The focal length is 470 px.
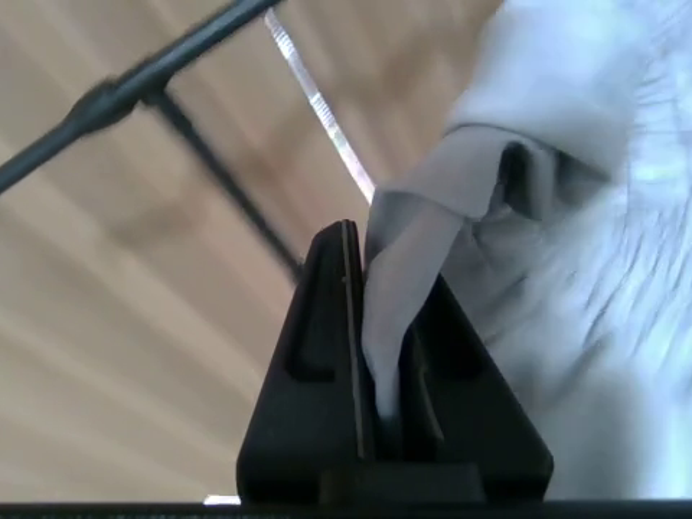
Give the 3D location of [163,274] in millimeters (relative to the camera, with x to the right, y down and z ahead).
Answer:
(-308, 25, 782)

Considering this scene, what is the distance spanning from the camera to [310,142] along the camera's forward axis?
2.337 ft

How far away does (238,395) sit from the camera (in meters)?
1.011

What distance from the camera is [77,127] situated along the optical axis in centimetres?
35.5

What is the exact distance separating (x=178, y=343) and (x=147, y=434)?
0.921 feet

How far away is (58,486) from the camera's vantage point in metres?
1.029

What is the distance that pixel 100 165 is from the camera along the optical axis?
25.23 inches

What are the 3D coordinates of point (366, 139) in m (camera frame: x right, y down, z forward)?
(0.031, -0.188, 0.736)

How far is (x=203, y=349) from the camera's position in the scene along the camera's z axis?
902mm

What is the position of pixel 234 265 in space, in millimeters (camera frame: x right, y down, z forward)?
(-192, 11, 799)

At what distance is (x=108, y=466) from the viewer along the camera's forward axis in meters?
1.032

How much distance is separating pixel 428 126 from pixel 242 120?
298mm

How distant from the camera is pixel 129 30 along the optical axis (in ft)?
1.869

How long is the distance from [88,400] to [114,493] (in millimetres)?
351

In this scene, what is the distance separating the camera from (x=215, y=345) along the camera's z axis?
2.969 feet

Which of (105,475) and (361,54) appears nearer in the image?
(361,54)

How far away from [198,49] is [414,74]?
17.12 inches

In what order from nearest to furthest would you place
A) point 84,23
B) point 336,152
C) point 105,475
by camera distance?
point 84,23
point 336,152
point 105,475

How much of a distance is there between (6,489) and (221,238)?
0.794 metres

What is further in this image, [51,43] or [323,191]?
[323,191]

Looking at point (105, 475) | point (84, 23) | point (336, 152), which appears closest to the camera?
point (84, 23)

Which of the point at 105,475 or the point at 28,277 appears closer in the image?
the point at 28,277

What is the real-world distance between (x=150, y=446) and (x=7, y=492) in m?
0.320
